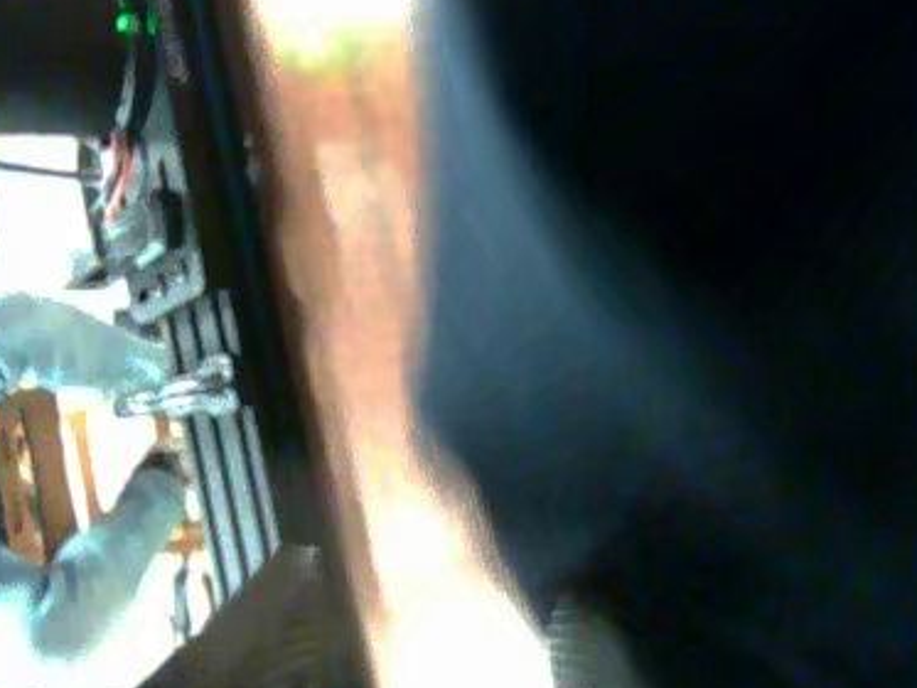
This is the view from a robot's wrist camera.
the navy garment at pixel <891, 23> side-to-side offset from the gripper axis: Right 7.0 centimeters.
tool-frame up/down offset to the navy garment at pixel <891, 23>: Up 5.9 centimeters.
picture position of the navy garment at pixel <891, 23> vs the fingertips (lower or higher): Higher.
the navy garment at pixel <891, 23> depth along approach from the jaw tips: 5.6 centimeters.
